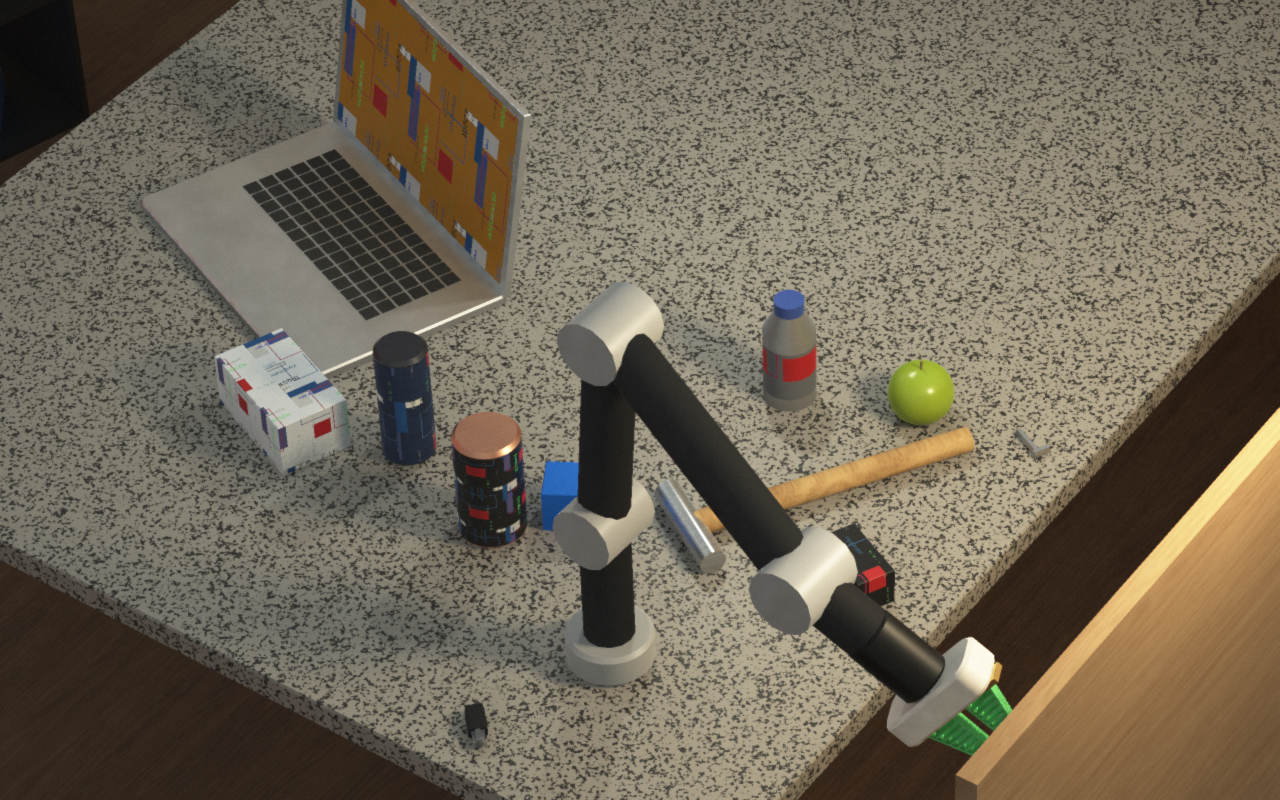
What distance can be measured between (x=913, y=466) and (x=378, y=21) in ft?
2.496

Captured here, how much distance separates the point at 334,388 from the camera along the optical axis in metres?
3.983

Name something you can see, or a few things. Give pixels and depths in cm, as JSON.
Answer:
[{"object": "laptop", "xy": [367, 199], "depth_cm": 428.2}, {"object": "can", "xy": [489, 479], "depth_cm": 383.2}]

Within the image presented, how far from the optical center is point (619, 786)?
12.004 feet

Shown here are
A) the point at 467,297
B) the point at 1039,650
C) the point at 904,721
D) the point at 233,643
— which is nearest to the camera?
the point at 904,721

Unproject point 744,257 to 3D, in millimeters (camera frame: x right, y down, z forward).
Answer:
(107, -146, 4210)

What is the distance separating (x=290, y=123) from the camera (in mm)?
4404

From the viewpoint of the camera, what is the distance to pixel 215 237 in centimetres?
424.2

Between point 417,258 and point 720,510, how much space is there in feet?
2.802

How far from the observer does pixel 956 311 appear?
13.568ft

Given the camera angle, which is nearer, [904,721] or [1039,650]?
[904,721]

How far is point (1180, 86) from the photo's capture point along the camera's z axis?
173.38 inches

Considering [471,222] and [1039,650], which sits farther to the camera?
[1039,650]

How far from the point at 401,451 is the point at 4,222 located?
23.19 inches

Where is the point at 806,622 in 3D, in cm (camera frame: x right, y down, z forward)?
(13.8, 18.5, 340.2)

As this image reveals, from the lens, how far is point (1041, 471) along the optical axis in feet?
12.969

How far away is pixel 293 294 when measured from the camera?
13.678 feet

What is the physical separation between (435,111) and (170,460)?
0.468m
